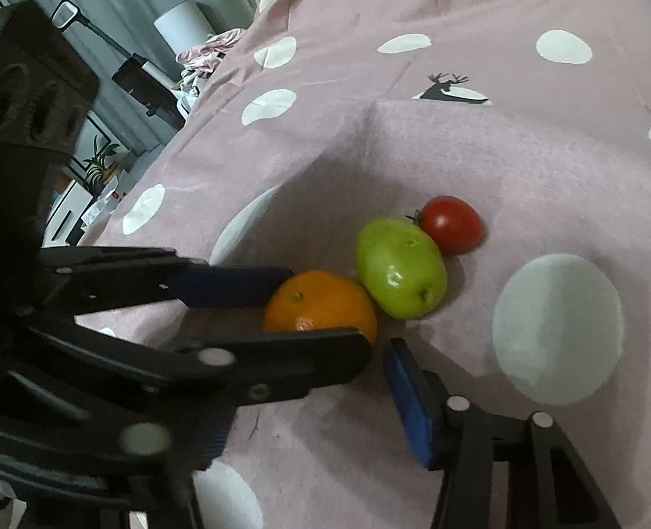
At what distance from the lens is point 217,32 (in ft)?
2.70

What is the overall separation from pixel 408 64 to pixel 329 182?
0.21 m

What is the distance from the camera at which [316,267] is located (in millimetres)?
159

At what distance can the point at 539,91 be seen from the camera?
6.84 inches

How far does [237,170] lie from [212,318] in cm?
15.5

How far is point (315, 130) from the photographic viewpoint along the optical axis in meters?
0.23

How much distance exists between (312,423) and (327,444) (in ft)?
0.04

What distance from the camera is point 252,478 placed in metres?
0.11

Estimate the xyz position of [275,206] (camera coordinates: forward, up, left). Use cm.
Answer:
(15.9, 3.1, 2.7)

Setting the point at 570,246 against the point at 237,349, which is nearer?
the point at 237,349

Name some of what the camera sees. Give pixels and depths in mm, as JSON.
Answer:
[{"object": "floor appliance", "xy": [141, 80], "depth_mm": 884}, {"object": "orange", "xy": [318, 302], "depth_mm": 109}]

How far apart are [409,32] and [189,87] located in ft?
1.50

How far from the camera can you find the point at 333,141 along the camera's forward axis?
0.18 meters

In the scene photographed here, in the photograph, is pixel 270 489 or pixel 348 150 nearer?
pixel 270 489

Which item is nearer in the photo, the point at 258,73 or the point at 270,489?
the point at 270,489

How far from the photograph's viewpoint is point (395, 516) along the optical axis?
85 millimetres

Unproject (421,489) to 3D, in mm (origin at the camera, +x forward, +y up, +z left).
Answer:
(89, -87, -38)

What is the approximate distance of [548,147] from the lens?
120 mm
